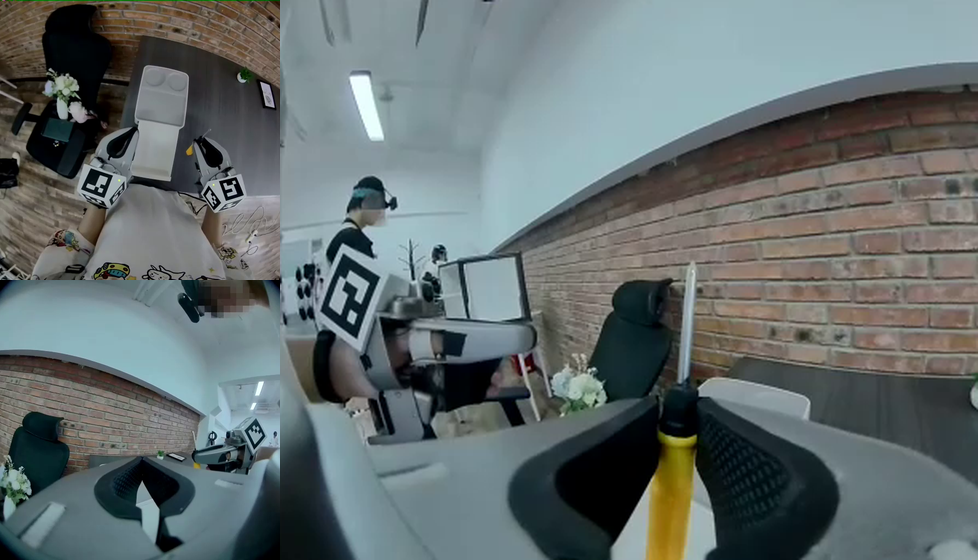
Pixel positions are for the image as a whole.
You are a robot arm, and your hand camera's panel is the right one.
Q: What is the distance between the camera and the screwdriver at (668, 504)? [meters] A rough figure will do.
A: About 0.10 meters.
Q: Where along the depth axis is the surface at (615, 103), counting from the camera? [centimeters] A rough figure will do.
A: The surface at (615, 103) sits about 80 centimeters away.
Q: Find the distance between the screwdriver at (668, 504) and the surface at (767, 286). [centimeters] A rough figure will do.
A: roughly 62 centimeters
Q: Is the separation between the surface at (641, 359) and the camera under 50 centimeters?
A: no
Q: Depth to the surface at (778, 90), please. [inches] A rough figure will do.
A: It's 15 inches away.
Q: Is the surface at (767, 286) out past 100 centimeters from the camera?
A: no
